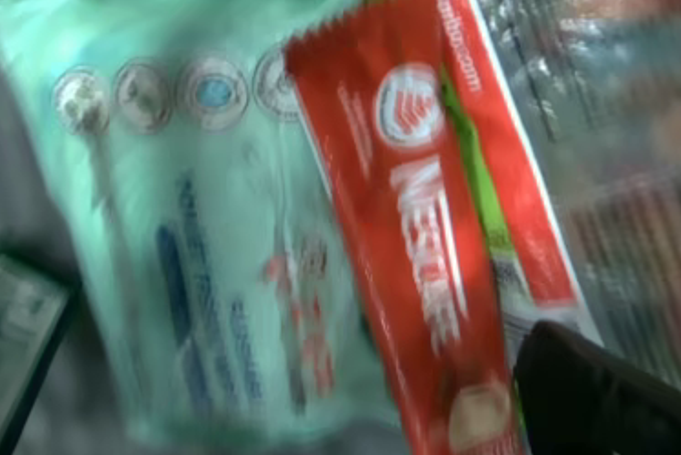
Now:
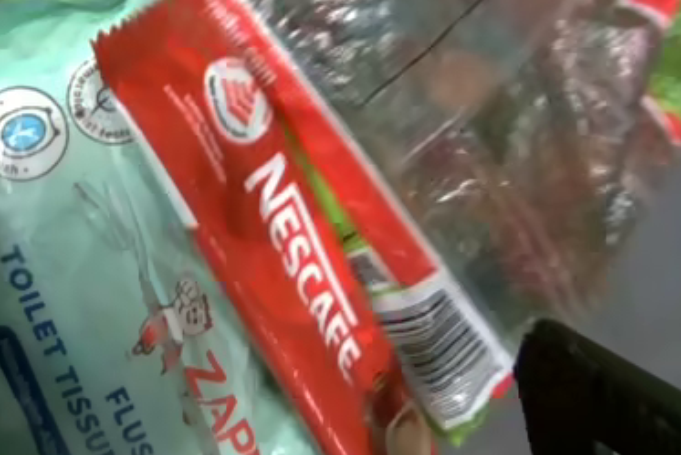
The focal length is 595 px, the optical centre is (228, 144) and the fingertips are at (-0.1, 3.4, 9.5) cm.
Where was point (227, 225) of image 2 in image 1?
[356, 208]
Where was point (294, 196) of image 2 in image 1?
[440, 199]
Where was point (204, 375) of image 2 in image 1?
[305, 313]
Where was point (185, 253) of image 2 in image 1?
[318, 217]
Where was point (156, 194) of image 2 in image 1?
[307, 167]
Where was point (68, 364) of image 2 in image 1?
[205, 270]
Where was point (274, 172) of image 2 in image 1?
[424, 176]
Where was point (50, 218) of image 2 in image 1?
[217, 163]
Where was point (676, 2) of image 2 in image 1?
out of view
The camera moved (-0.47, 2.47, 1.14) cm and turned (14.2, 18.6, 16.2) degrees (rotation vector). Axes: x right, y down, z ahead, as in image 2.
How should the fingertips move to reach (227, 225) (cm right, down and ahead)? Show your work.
Same point in image 1: (356, 208)
Lens distortion: small
Corrected for the turn = (356, 208) rotated by (-14.2, -18.6, -16.2) degrees = (199, 348)
Parallax in y = 348 - 225 = 123 px
Pixels from centre = 348 - 144 = 204 px
Depth = (focal length * move down - pixels from centre * move ahead) / parallax = (595 * 2.47 - 204 * 1.14) / 123 = (1469.65 - 232.56) / 123 = 1237.09 / 123 = 10.1 cm
Right of the camera = (x - centre x) * depth / focal length = (227 - 228) * 10.1 / 595 = 0.0 cm
Down from the camera = (y - centre y) * depth / focal length = (225 - 144) * 10.1 / 595 = 1.4 cm
From the fingertips = (right, down, depth) - fingertips = (0.0, 1.4, 10.1) - (-0.1, 3.4, 9.5) = (0.1, -2.0, 0.6) cm
Between the fingers? maybe
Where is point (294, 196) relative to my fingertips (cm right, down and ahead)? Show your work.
Same point in image 1: (440, 199)
Lens distortion: small
Corrected for the turn = (440, 199) rotated by (-14.2, -18.6, -16.2) degrees = (272, 310)
Parallax in y = 310 - 196 = 114 px
Pixels from centre = 310 - 144 = 166 px
Depth = (focal length * move down - pixels from centre * move ahead) / parallax = (595 * 2.47 - 166 * 1.14) / 114 = (1469.65 - 189.24) / 114 = 1280.41 / 114 = 11.2 cm
Right of the camera = (x - centre x) * depth / focal length = (294 - 228) * 11.2 / 595 = 1.2 cm
Down from the camera = (y - centre y) * depth / focal length = (196 - 144) * 11.2 / 595 = 1.0 cm
From the fingertips = (right, down, depth) - fingertips = (1.2, 1.0, 11.2) - (-0.1, 3.4, 9.5) = (1.3, -2.4, 1.7) cm
Between the fingers? no
